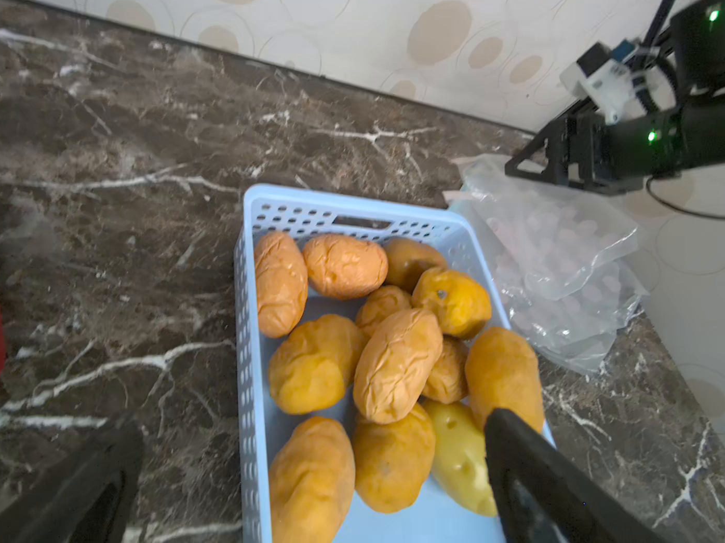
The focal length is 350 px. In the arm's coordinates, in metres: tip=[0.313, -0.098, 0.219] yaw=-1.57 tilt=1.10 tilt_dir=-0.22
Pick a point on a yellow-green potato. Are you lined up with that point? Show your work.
Yellow-green potato: at (458, 459)
Spot straight below the gripper: (201, 460)
Gap right in the picture: about 0.206 m
Gap up in the picture: about 0.002 m
Picture right, in the arm's axes = (cos(yaw), sin(yaw)) = (cos(-1.57), sin(-1.57)) = (0.001, -1.000)
Picture up, in the arm's axes = (-sin(yaw), cos(yaw)) = (1.000, 0.001)
Move = gap right * picture right + gap up * picture up = 0.206 * (0.001, -1.000) + 0.002 * (1.000, 0.001) = (0.002, -0.206) m
Target = tip + move = (0.313, -0.098) + (0.002, -0.206) = (0.315, -0.304) m
Length of the move = sqrt(0.002^2 + (-0.206)^2) = 0.206 m
Lined up (within 0.02 m)? 0.206 >= 0.02, so no
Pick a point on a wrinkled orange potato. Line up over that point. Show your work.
Wrinkled orange potato: at (347, 263)
Spot straight below the gripper: (201, 460)
Gap right in the picture: about 0.098 m
Gap up in the picture: about 0.145 m
Picture right, in the arm's axes = (cos(yaw), sin(yaw)) = (cos(-1.57), sin(-1.57)) = (0.001, -1.000)
Picture up, in the arm's axes = (-sin(yaw), cos(yaw)) = (1.000, 0.001)
Move = gap right * picture right + gap up * picture up = 0.098 * (0.001, -1.000) + 0.145 * (1.000, 0.001) = (0.145, -0.098) m
Target = tip + move = (0.313, -0.098) + (0.145, -0.098) = (0.458, -0.196) m
Length of the move = sqrt(0.145^2 + (-0.098)^2) = 0.175 m
Lined up before the move (within 0.02 m)? 0.175 >= 0.02, so no
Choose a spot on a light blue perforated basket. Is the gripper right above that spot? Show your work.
Light blue perforated basket: at (306, 213)
Spot straight below the gripper: (201, 460)
Gap right in the picture: about 0.052 m
Gap up in the picture: about 0.177 m
Picture right, in the arm's axes = (cos(yaw), sin(yaw)) = (cos(-1.57), sin(-1.57)) = (0.001, -1.000)
Picture up, in the arm's axes = (-sin(yaw), cos(yaw)) = (1.000, 0.001)
Move = gap right * picture right + gap up * picture up = 0.052 * (0.001, -1.000) + 0.177 * (1.000, 0.001) = (0.177, -0.052) m
Target = tip + move = (0.313, -0.098) + (0.177, -0.052) = (0.490, -0.150) m
Length of the move = sqrt(0.177^2 + (-0.052)^2) = 0.184 m
Lined up (within 0.02 m)? 0.184 >= 0.02, so no
